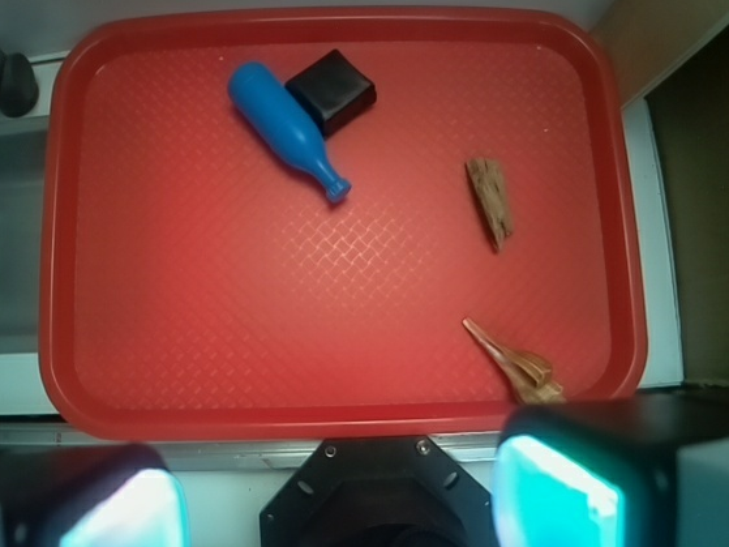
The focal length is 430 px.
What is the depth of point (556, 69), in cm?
31.2
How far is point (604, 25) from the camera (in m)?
0.30
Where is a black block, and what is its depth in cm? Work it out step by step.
Position in the image: (331, 93)
Endpoints: (312, 64), (354, 116)
Size in pixels = sqrt((354 - 312)^2 + (116 - 64)^2) = 67 px
Actual size ≈ 4.7 cm
Distance = focal length * actual size / size in pixels = 430 * 4.7 / 67 = 30.2 cm
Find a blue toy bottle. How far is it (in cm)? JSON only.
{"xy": [283, 128], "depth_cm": 28.3}
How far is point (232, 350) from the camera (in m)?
0.30
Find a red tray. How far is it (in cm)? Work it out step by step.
Position in the image: (209, 337)
Endpoints: (43, 226), (633, 221)
Size in pixels = sqrt((633 - 43)^2 + (226 - 221)^2) = 590 px
Actual size ≈ 41.4 cm
Distance = focal length * actual size / size in pixels = 430 * 41.4 / 590 = 30.2 cm
